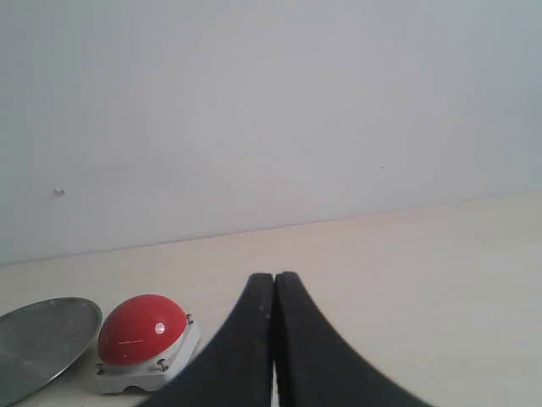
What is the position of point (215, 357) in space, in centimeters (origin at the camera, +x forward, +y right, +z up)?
(7.6, -1.0, -3.1)

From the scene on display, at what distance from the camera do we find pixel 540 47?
56.2 cm

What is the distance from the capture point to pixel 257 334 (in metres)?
0.084

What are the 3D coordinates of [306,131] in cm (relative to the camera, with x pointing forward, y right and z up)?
(63.3, 5.6, 8.5)

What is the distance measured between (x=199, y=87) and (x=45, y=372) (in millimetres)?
410

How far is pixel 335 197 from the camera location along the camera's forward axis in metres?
0.675

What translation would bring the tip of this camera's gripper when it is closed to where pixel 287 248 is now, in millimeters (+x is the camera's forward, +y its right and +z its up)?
(510, 26, -58)

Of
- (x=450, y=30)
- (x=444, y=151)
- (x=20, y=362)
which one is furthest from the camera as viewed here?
(x=444, y=151)

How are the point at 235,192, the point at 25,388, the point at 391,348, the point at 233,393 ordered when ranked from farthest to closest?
1. the point at 235,192
2. the point at 25,388
3. the point at 391,348
4. the point at 233,393

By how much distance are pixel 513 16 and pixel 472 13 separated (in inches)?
2.10

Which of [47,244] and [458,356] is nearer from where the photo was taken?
[458,356]

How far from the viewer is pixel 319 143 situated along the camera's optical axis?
64.0 cm

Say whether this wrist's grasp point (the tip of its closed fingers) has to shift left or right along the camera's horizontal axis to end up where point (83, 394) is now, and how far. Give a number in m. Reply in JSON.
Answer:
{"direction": "left", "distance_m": 0.188}

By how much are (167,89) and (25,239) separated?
1.291ft

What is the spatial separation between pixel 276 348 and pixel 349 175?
0.571m

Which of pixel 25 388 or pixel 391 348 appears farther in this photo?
pixel 25 388

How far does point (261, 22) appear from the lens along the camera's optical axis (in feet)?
1.888

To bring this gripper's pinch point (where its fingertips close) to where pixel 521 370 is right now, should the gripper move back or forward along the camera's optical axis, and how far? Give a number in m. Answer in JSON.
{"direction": "forward", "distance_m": 0.230}

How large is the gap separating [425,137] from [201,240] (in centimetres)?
39.4

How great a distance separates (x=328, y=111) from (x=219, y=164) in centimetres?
18.9

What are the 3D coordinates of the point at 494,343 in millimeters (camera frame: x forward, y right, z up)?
(383, 205, -142)

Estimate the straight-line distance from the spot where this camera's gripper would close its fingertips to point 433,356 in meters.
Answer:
0.323

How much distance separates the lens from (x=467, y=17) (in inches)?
21.82

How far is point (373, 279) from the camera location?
0.511 meters

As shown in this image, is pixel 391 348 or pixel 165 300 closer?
pixel 391 348

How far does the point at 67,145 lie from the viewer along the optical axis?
0.674 m

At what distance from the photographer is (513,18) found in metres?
0.551
